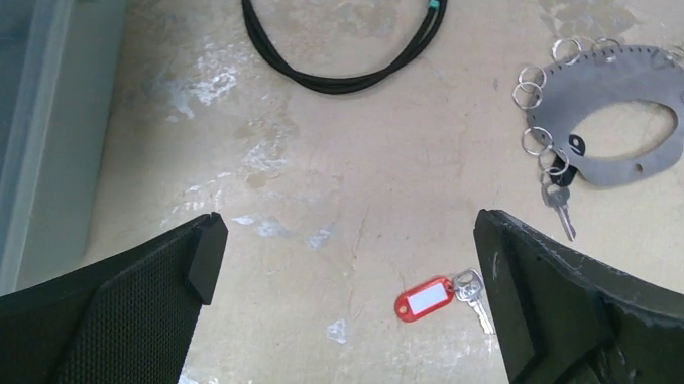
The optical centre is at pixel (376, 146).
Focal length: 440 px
Please provide the x, y, z coordinates, in cm, of the silver key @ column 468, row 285 in a frame centered at the closed fingertips of the gripper and aligned with the camera (x right, y down, z forward).
=> (8.1, 8.7, 19.4)
Using the camera axes x right, y down, z forward, what are the x, y, z coordinates of the red key tag in cm?
=> (3.9, 11.7, 33.3)
